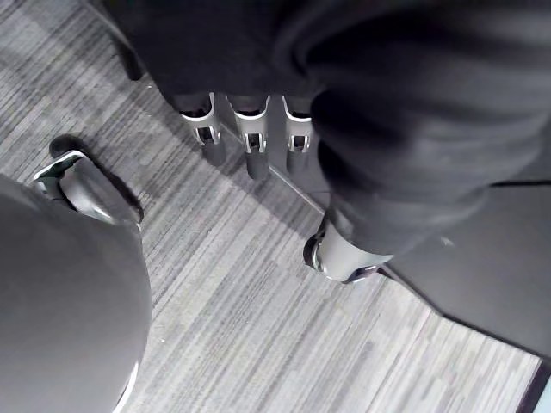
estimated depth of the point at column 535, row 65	1.4 inches
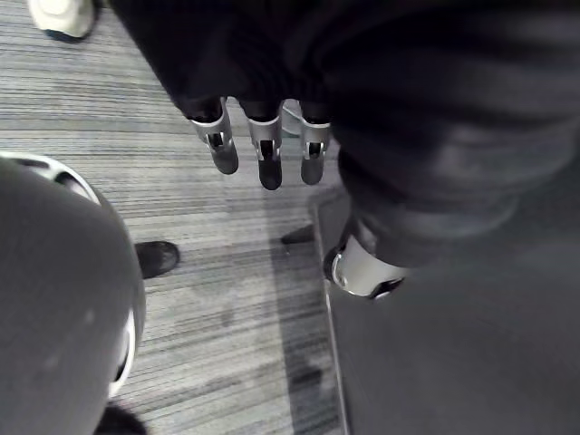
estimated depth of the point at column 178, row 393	19.6 inches
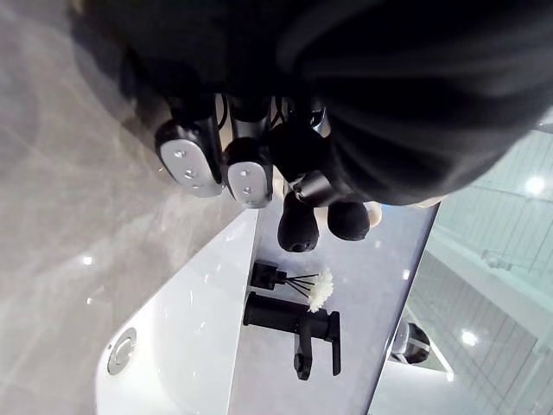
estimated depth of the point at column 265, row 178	3.8 inches
